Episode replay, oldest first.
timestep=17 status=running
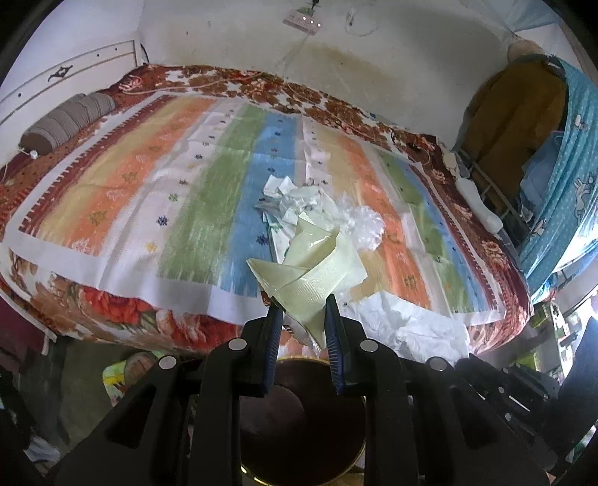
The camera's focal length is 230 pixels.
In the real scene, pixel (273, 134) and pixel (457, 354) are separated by 745 mm, point to point.
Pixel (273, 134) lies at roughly 685 mm from the camera.
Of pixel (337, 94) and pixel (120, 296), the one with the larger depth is pixel (337, 94).
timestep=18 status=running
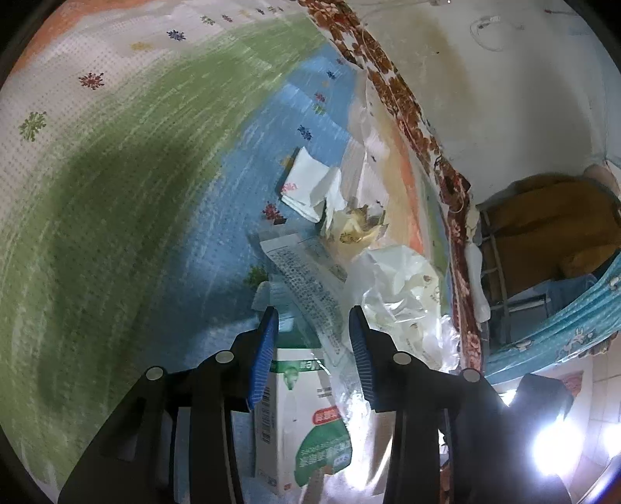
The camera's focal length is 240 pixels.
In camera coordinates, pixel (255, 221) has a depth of 161 mm.
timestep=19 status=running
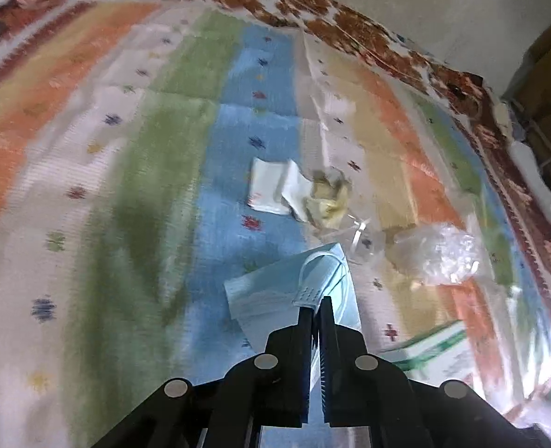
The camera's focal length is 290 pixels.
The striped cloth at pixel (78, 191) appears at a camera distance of 232 mm.
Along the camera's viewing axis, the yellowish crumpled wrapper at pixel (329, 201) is 305 mm out.
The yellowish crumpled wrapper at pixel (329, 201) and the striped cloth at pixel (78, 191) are 264 mm apart.
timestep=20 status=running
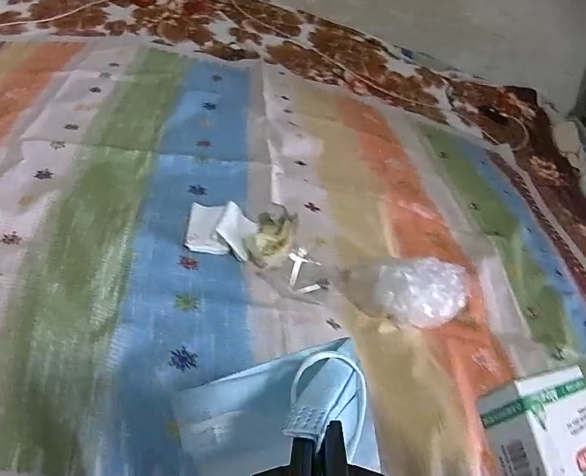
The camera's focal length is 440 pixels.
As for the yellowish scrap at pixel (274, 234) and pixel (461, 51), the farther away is pixel (461, 51).
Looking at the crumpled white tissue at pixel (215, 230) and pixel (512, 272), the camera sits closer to the crumpled white tissue at pixel (215, 230).
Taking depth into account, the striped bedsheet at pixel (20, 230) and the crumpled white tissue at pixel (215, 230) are 203 mm apart.
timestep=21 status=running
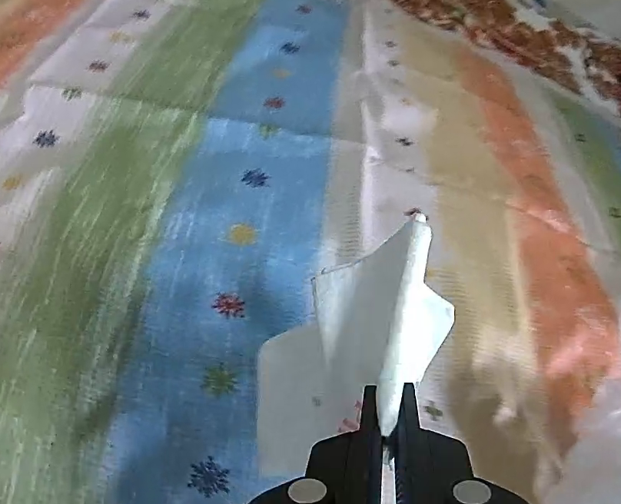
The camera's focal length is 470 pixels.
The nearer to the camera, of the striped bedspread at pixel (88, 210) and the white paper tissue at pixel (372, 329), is the white paper tissue.
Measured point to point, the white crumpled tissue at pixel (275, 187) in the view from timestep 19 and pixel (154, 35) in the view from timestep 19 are 411 mm apart.
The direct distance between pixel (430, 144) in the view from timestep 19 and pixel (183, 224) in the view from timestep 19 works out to 570 mm.
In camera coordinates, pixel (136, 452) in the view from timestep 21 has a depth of 229 mm.
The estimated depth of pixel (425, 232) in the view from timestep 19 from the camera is 300 mm.
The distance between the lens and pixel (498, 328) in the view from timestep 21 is 355 mm.
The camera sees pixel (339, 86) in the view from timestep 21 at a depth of 499 mm.
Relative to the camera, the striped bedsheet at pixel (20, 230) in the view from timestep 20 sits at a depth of 386 mm.
